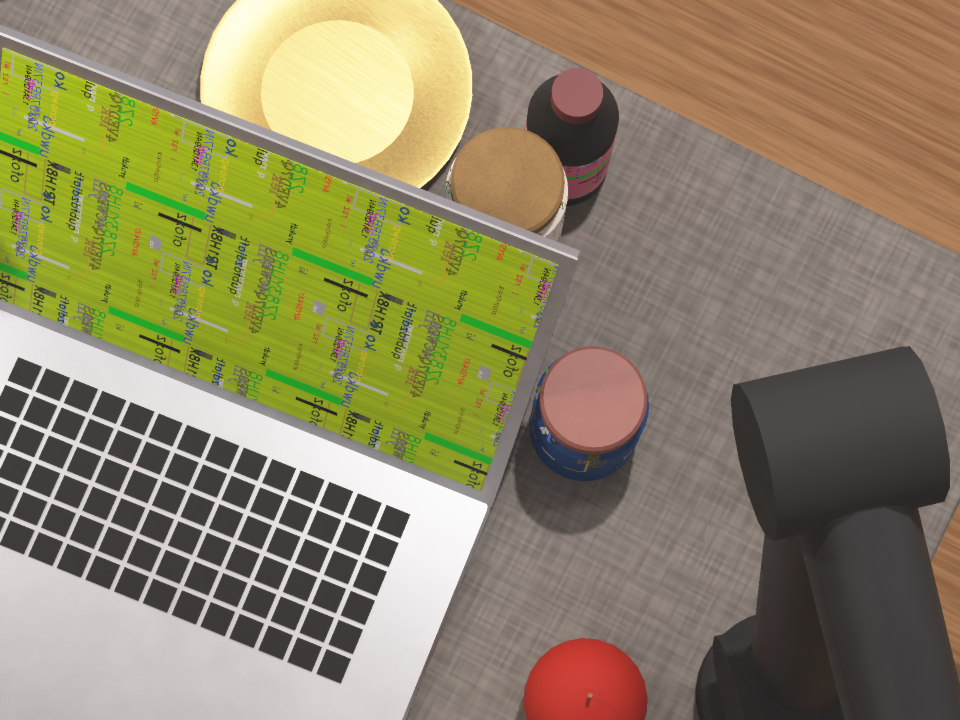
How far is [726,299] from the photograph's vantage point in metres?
1.414

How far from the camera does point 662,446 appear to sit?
1393 mm

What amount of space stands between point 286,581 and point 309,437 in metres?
0.090

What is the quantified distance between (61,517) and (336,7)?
372 mm

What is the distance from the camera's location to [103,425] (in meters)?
1.376

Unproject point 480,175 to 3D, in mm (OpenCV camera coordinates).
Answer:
(0, -107, 1294)

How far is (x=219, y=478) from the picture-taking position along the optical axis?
1.370 metres

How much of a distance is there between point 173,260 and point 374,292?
0.126 m

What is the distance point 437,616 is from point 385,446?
0.355ft

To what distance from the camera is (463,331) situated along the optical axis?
1.279 meters

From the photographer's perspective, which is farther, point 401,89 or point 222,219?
point 401,89

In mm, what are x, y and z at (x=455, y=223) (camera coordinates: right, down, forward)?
(-13, -75, 1228)

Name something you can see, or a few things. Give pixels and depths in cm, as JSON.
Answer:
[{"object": "plate", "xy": [346, 78], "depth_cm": 143.8}, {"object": "laptop", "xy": [238, 406], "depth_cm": 138.1}]

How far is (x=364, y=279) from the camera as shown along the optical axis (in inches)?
50.26

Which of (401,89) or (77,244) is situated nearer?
(77,244)

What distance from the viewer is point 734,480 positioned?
1.389 m

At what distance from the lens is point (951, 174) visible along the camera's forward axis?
7.148 feet

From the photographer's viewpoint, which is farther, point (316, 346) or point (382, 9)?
point (382, 9)
